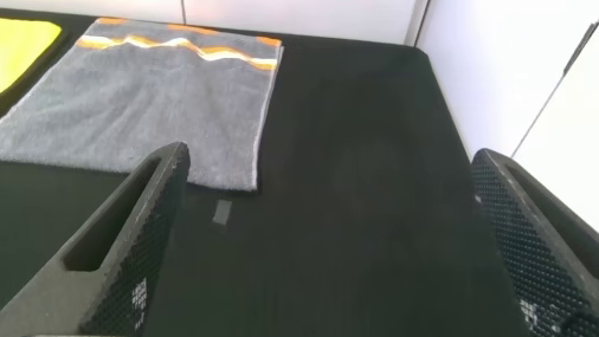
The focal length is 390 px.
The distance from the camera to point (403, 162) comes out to 19 inches.
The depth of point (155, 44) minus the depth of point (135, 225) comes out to 21 inches.
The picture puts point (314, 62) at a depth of 25 inches.
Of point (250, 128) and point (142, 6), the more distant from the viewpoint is point (142, 6).
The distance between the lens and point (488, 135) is 18 inches.
